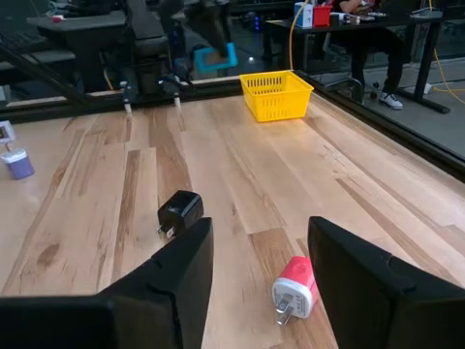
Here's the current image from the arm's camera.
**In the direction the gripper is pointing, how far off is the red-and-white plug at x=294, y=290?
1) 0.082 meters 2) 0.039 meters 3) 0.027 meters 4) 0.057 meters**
1) 0.082 meters

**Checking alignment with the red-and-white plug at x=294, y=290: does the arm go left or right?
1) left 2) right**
2) right

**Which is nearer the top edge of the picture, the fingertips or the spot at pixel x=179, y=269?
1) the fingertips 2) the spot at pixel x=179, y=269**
1) the fingertips

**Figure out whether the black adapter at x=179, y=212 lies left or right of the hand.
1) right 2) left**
2) left

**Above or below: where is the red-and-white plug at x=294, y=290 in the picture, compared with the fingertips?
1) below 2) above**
1) below

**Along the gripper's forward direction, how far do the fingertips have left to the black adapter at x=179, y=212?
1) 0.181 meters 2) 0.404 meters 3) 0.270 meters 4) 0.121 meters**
1) 0.181 meters

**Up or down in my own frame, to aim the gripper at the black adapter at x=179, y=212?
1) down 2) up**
1) down

